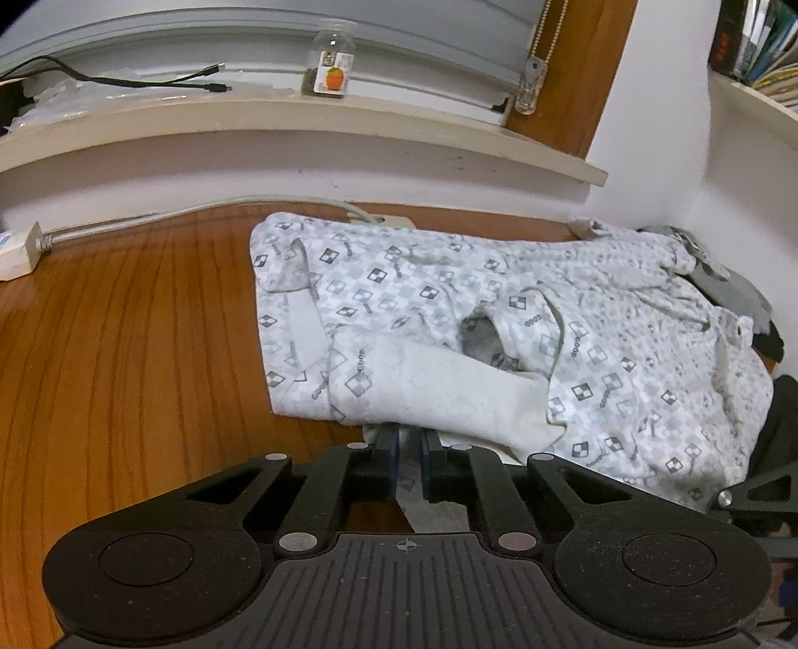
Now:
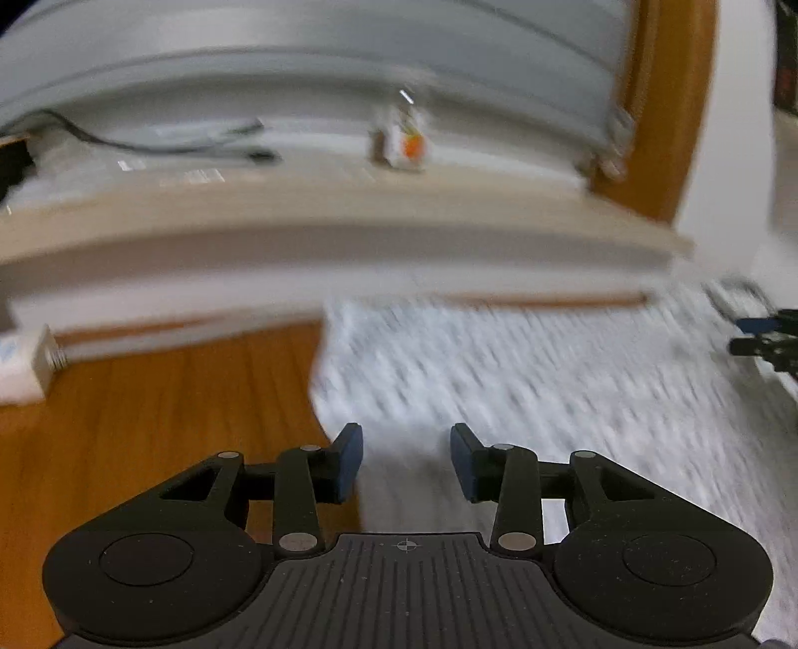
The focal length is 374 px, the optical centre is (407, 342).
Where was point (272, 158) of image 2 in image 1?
[223, 87]
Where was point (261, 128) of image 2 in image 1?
[217, 69]
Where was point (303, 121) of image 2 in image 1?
[250, 64]
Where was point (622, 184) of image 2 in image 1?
[530, 116]
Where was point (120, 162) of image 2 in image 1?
[104, 94]
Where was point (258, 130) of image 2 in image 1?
[214, 70]
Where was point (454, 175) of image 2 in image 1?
[368, 101]
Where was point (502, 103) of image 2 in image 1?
[418, 47]
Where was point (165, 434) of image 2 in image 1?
[125, 278]
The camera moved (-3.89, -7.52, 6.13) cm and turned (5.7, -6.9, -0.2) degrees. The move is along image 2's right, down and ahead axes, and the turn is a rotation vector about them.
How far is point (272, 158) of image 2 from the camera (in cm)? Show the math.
Match in image 1: (223, 87)
Lens distortion: too large to triangulate
Depth ≈ 23.7 cm
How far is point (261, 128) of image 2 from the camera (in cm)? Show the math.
Match in image 1: (217, 69)
Lens distortion: too large to triangulate
Depth ≈ 26.2 cm
